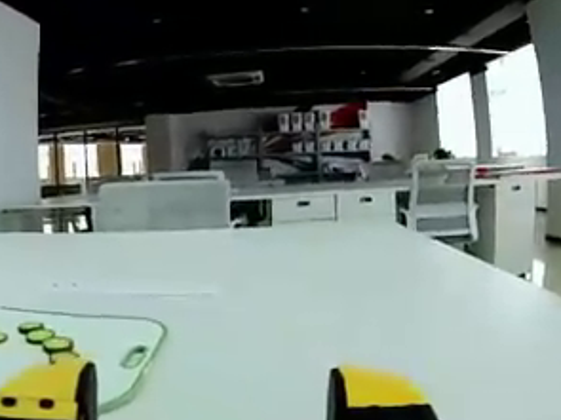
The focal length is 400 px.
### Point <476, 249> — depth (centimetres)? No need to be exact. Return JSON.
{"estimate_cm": 291}

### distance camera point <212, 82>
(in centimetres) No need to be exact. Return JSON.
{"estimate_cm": 500}

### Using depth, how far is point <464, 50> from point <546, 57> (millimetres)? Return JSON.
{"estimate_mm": 1558}

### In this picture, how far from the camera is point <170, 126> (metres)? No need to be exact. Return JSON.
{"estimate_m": 5.08}

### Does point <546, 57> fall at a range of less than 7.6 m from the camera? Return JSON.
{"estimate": true}

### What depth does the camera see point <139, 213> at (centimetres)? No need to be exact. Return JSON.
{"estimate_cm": 123}

